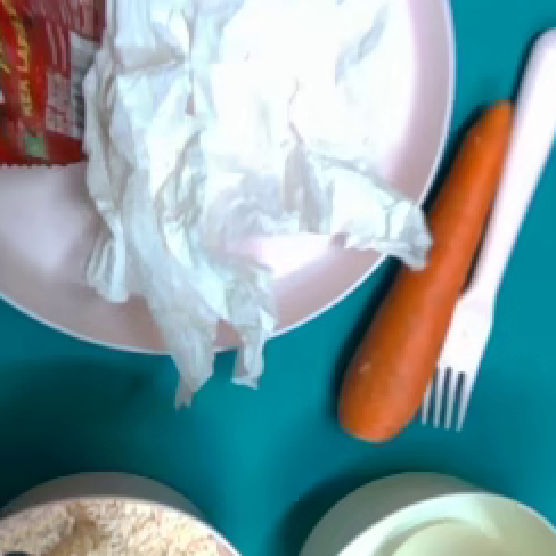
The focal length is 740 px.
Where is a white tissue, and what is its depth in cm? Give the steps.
Pixel: (240, 78)
Opposite edges: (90, 161), (375, 156)
Apparent span = sqrt((375 - 90)^2 + (161 - 156)^2) = 285 px
Actual span: about 9.8 cm
Depth = focal length * actual span / apparent span = 740 * 9.8 / 285 = 25.4 cm
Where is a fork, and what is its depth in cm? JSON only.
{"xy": [554, 64], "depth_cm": 27.4}
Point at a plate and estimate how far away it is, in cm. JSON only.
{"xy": [17, 226], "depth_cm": 25.2}
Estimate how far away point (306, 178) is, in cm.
25.5
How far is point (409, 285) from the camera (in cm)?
27.4
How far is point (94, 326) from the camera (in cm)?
25.4
